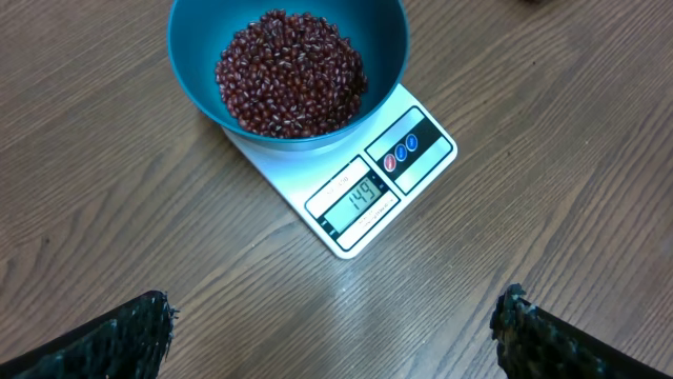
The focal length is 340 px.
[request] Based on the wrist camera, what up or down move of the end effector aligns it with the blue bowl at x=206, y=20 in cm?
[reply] 7.5 centimetres up
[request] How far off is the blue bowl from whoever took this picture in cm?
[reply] 26.5 centimetres
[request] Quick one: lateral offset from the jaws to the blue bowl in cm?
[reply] 10.3 centimetres to the left
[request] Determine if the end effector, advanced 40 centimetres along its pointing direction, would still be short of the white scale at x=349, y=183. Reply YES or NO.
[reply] NO
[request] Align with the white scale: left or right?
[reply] right
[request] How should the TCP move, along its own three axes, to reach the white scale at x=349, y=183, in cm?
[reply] 1.0 centimetres to the right, 5.3 centimetres down, 19.9 centimetres forward
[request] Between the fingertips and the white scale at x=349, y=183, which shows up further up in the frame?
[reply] the white scale at x=349, y=183
